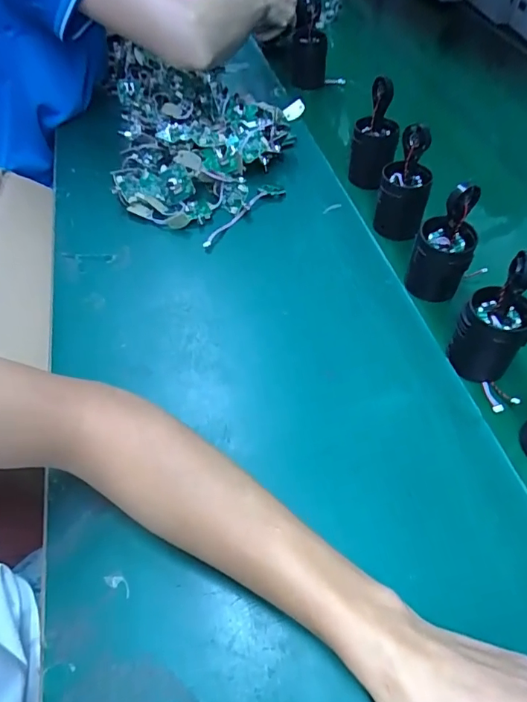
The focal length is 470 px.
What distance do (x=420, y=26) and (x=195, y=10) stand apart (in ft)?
3.003

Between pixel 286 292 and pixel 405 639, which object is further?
pixel 286 292

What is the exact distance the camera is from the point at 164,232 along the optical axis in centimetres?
54.0

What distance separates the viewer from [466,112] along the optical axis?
1.078m

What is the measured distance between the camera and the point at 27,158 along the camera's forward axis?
0.722 metres

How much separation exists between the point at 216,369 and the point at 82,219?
0.855 feet

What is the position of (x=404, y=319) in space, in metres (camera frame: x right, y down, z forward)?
(0.140, -0.030, 0.460)

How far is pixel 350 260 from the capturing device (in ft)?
1.667

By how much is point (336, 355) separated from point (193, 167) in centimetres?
27.8

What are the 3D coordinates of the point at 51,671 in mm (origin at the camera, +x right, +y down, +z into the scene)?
(-126, 191, 271)

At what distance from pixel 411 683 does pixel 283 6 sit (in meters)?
0.880

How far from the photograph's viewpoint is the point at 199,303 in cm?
46.6

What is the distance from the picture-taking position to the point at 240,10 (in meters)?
0.601

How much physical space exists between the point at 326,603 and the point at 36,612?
1.028 feet

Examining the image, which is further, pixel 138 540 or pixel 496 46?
pixel 496 46

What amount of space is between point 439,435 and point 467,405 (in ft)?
0.124

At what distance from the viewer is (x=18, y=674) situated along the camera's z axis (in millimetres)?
325

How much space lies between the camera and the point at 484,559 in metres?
0.307

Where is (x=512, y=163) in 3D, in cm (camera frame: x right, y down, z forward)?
(52.2, -38.9, 98.8)

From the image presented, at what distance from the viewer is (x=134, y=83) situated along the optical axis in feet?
2.349

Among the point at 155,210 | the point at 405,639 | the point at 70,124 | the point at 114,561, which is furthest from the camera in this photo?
the point at 70,124

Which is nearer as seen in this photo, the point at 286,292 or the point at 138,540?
the point at 138,540

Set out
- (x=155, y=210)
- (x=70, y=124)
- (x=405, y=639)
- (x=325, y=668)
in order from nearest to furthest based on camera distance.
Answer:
(x=405, y=639)
(x=325, y=668)
(x=155, y=210)
(x=70, y=124)
